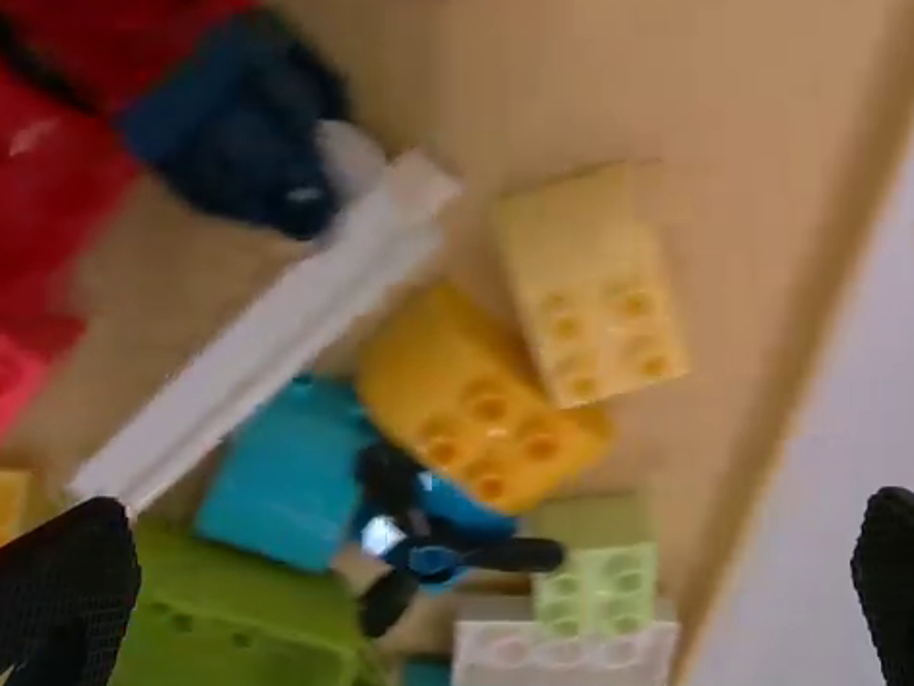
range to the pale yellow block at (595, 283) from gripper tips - 79 millimeters
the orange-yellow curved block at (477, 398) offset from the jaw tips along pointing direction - 73 millimeters
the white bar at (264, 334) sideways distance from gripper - left 45 millimeters
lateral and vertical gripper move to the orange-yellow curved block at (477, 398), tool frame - left 5 millimeters; down 32 millimeters
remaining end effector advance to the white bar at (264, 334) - 54 millimeters
